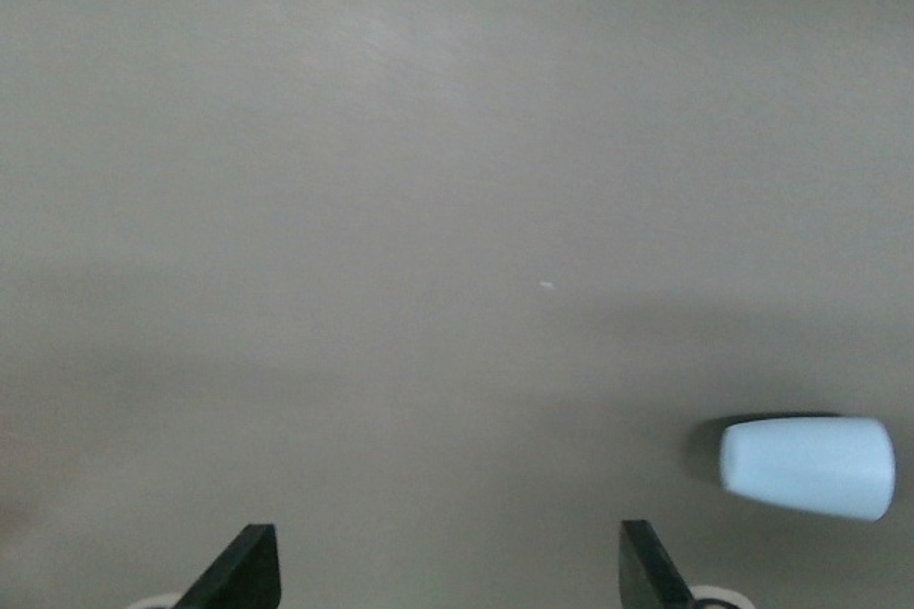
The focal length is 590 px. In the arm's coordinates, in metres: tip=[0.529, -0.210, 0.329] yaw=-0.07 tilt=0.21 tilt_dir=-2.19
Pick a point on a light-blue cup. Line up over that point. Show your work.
Light-blue cup: pixel (810, 464)
Going straight down, the gripper lands at: (520, 305)
Gap right in the image ≈ 0.217 m
Gap up in the image ≈ -0.106 m
Image right, in the arm's axes = (cos(yaw), sin(yaw)) = (cos(-0.07), sin(-0.07)) = (0.998, -0.070)
Image up, in the arm's axes = (-sin(yaw), cos(yaw)) = (0.070, 0.998)
Move = gap right × image right + gap up × image up = 0.217 × (0.998, -0.070) + (-0.106) × (0.070, 0.998) = (0.209, -0.121) m
New position = tip + move = (0.529, -0.210) + (0.209, -0.121) = (0.738, -0.331) m
Length of the move = √(0.209² + (-0.121)²) = 0.241 m
Lined up already (within 0.02 m)? 0.241 ≥ 0.02, so no
